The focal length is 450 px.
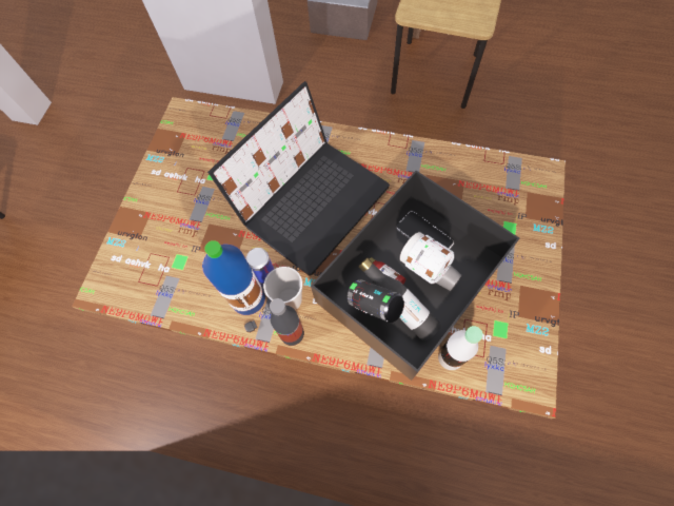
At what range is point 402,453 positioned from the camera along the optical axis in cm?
171.8

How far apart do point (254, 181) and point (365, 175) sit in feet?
1.03

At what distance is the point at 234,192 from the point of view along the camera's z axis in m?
1.12

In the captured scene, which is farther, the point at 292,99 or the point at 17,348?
the point at 17,348

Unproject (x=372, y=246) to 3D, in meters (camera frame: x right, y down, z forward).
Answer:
(0.093, -0.018, 1.182)

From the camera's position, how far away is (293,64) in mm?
2539

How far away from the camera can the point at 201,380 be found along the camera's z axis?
6.091ft

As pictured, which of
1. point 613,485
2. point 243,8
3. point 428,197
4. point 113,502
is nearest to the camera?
point 113,502

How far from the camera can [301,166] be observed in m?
1.27

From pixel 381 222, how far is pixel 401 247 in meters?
0.08

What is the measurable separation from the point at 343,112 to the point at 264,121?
138.2 cm

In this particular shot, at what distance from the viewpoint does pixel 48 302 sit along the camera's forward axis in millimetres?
2019

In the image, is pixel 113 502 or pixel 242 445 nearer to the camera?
pixel 113 502

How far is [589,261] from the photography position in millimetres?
2002

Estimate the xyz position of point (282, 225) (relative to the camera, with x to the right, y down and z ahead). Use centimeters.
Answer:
(-14.5, -7.5, 120.6)

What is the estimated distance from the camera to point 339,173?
49.83 inches

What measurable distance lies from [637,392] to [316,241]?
1.49 m
